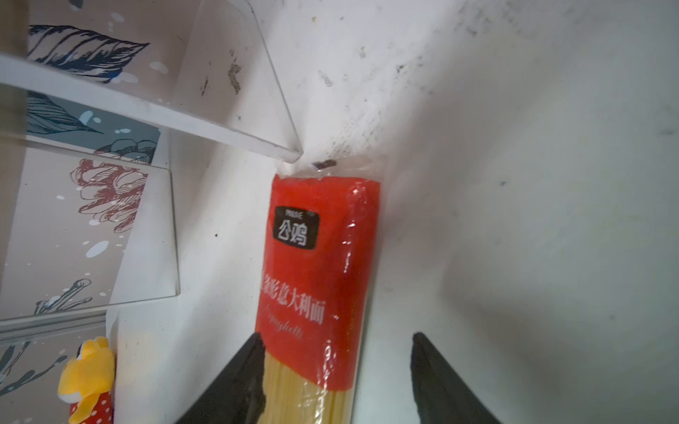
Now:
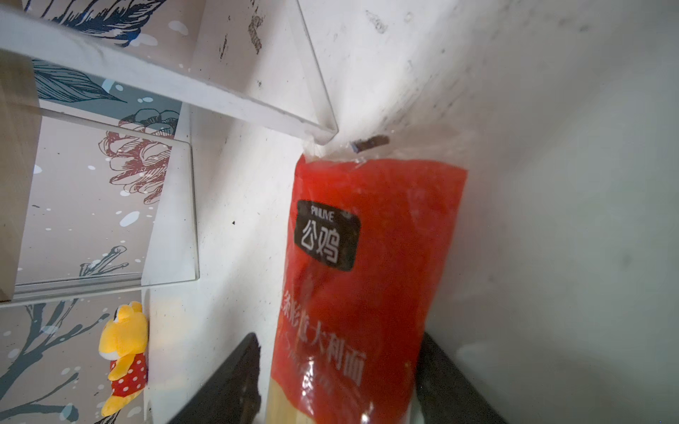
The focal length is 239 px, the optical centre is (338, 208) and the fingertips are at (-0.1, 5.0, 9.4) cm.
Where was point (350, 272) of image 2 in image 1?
[314, 250]
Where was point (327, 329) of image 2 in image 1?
[300, 291]
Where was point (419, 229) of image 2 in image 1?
[356, 220]
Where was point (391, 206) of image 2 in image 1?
[339, 207]
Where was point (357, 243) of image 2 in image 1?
[318, 231]
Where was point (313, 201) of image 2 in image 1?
[287, 206]
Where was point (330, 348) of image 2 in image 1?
[301, 305]
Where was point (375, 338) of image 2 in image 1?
[331, 290]
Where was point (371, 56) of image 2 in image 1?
[323, 101]
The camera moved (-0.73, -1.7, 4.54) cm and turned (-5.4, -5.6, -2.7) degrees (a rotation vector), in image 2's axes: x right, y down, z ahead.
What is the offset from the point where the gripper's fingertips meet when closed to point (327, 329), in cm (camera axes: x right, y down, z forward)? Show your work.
In image 1: (300, 291)
Lens distortion: small
Without the rotation = (300, 291) rotated by (5.4, 5.6, 2.7) degrees = (321, 264)
Shift in y = 264 - 329 = -65 px
Pixels from centre = 264 - 208 = 56 px
Depth = (focal length · move down - pixels from centre · move ahead) / shift = (239 · (-1.7) - 56 · 4.54) / (-65) = (-406.3 - 254.24) / (-65) = -660.54 / (-65) = 10.2 cm
Right of the camera ≈ -0.5 cm
Down from the camera ≈ 4.8 cm
Offset = (right, down, depth) - fingertips = (-0.5, 4.8, 10.2) - (-0.1, 5.0, 9.4) = (-0.4, -0.2, 0.8) cm
Is that point where the fingertips would close? maybe
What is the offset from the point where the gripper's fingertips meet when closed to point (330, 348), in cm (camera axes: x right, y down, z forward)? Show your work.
In image 1: (301, 305)
Lens distortion: small
Without the rotation = (301, 305) rotated by (5.4, 5.6, 2.7) degrees = (322, 278)
Shift in y = 278 - 348 = -70 px
Pixels from centre = 278 - 208 = 70 px
Depth = (focal length · move down - pixels from centre · move ahead) / shift = (239 · (-1.7) - 70 · 4.54) / (-70) = (-406.3 - 317.8) / (-70) = -724.1 / (-70) = 10.3 cm
Right of the camera ≈ -0.4 cm
Down from the camera ≈ 5.7 cm
Offset = (right, down, depth) - fingertips = (-0.4, 5.7, 10.3) - (-0.1, 5.0, 9.4) = (-0.3, 0.7, 0.9) cm
Is that point where the fingertips would close? yes
